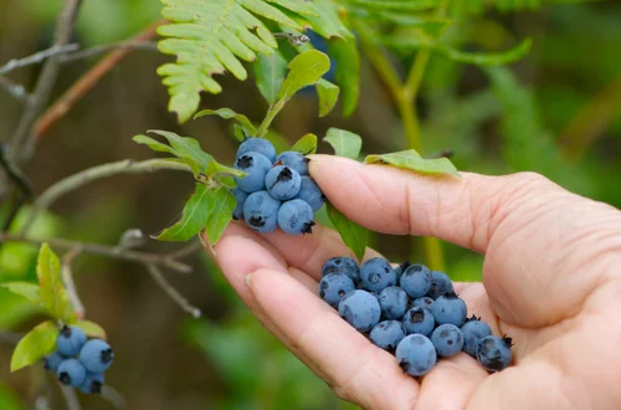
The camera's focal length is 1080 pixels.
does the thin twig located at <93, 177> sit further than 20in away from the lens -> no
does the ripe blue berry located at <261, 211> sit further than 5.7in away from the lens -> yes
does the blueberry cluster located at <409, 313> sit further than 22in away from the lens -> no
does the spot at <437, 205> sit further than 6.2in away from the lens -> yes
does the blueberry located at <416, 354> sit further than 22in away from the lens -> no
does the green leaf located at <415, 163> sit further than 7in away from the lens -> yes
